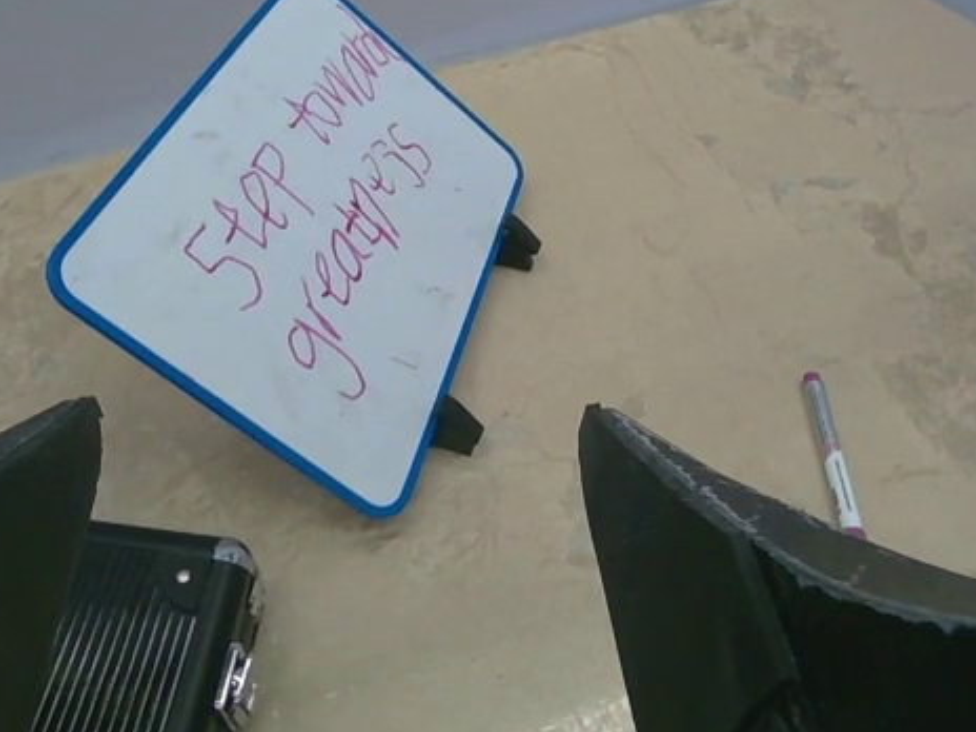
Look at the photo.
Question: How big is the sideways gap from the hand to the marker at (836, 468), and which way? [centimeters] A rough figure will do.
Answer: Something like 26 centimeters to the right.

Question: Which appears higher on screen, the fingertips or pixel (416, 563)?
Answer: In the frame, the fingertips appear higher than pixel (416, 563).

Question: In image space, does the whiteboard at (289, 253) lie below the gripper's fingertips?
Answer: No.

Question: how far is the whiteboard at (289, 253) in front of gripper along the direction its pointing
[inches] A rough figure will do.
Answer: Estimated 9 inches.

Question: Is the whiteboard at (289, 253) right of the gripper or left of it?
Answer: Left!

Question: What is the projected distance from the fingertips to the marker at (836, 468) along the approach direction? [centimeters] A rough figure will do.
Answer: 14 centimeters ahead.

